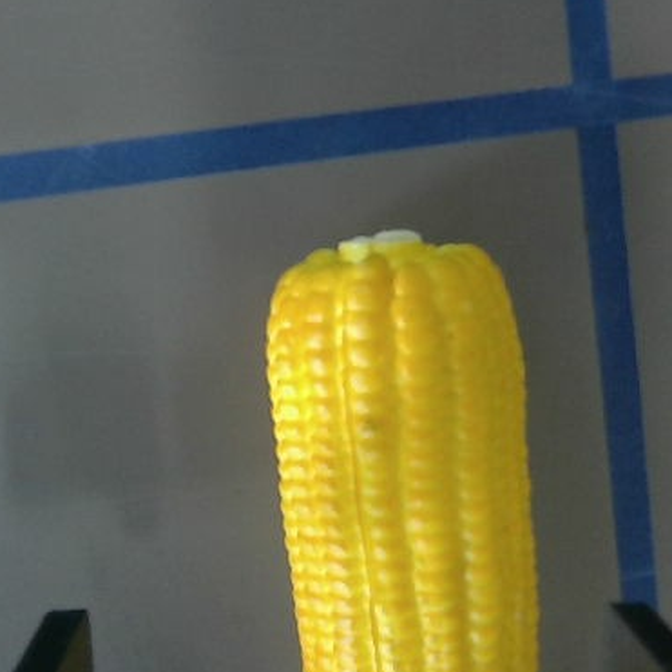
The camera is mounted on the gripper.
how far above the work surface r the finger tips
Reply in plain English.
The drop is 0.038 m.

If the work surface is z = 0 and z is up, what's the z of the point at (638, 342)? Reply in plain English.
It's 0.000 m up.

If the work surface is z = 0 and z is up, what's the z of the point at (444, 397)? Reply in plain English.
Its height is 0.046 m.

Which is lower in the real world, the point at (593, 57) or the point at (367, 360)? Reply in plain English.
It's the point at (593, 57).

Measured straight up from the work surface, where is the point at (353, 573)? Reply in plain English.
It's 0.039 m up.

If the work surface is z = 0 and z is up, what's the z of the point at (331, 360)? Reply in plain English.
It's 0.039 m up.

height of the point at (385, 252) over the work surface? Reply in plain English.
Its height is 0.036 m.

